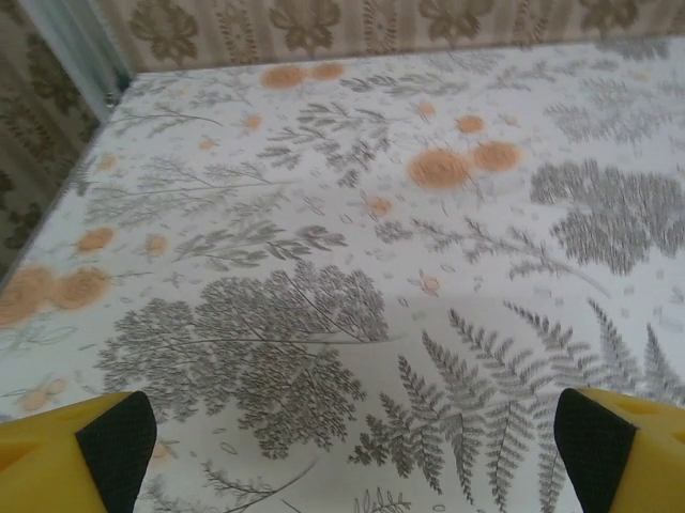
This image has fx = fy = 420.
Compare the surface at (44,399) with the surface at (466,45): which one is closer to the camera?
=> surface at (44,399)
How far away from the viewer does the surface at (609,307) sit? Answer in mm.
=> 214
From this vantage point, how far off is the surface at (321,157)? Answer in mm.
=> 305
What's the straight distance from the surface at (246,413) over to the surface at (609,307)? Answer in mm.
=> 191
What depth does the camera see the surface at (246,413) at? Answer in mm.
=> 200
